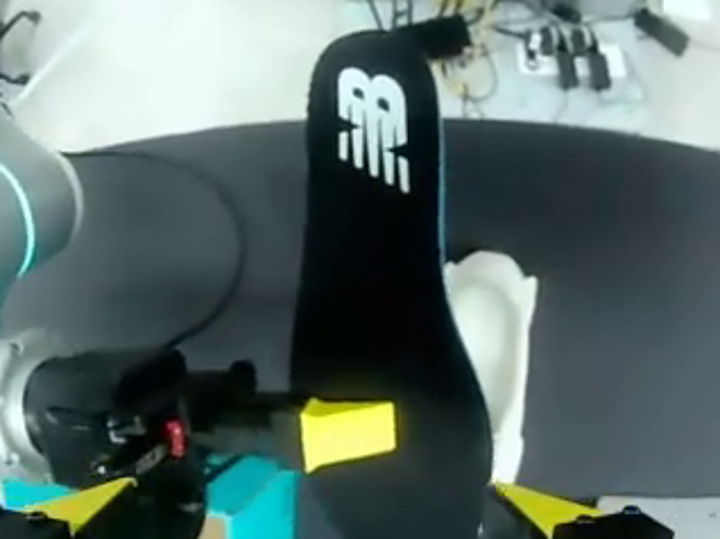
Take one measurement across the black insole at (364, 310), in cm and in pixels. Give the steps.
True size: about 6.5 cm
Edges: (295, 321), (445, 298)
Size in the image = sqrt((445 - 295)^2 + (321 - 298)^2) = 152 px
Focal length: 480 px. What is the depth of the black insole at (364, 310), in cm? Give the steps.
Distance from the camera = focal length * true size / size in the image = 480 * 6.5 / 152 = 20.5 cm
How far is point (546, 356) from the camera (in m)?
0.443
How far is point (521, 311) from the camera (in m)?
0.369
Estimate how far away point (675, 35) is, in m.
0.873
